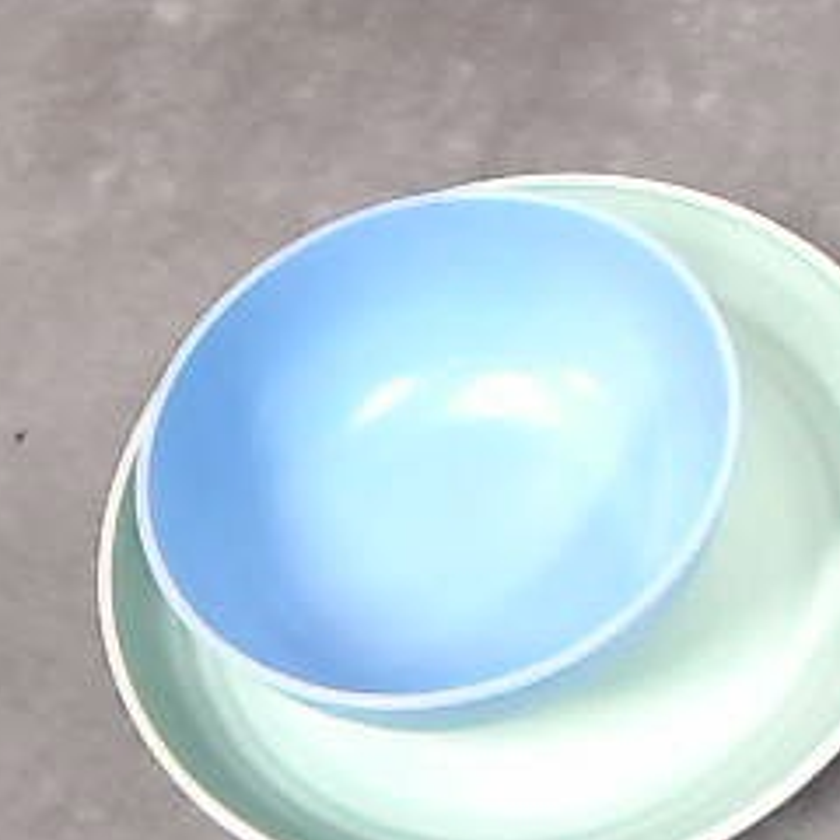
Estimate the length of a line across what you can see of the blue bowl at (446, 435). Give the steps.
Physical size ≈ 13.5 cm
Opposite edges: (145, 449), (733, 449)
Apparent size = 733 − 145 = 588 px
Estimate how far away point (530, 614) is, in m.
0.385
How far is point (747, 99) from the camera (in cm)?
44.6
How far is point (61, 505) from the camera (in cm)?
44.4
